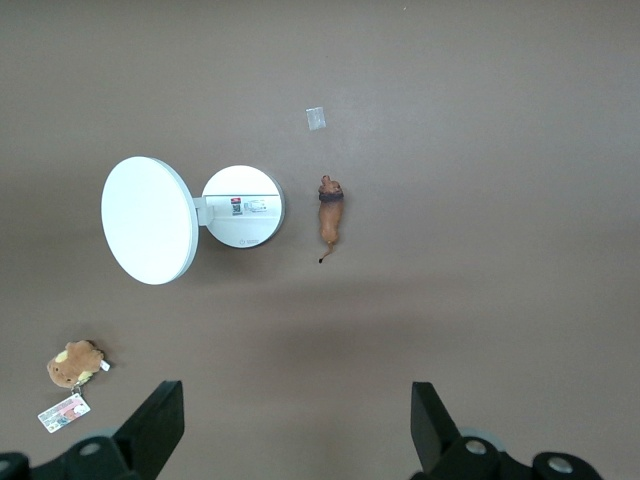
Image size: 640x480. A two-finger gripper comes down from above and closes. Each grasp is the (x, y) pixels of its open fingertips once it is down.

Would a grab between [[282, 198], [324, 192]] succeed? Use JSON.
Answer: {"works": false, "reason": "finger_hits_object"}

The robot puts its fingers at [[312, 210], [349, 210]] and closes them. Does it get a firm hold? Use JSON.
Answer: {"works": true}

